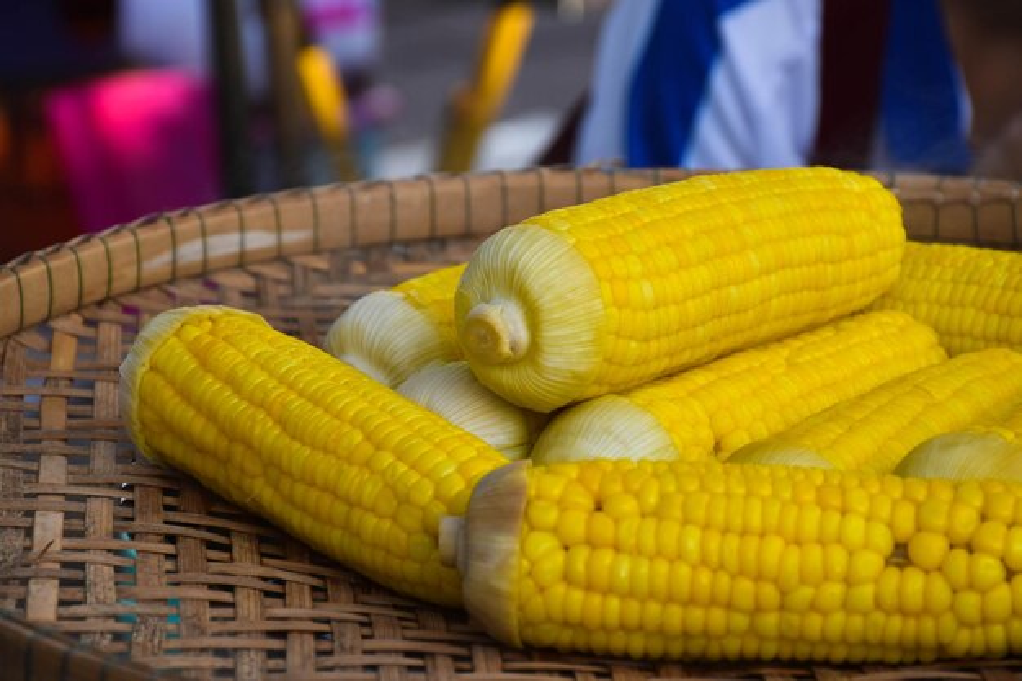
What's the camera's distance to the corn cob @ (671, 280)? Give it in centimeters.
Roughly 68.8 centimeters
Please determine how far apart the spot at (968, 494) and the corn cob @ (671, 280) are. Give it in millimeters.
Roughly 116 millimeters
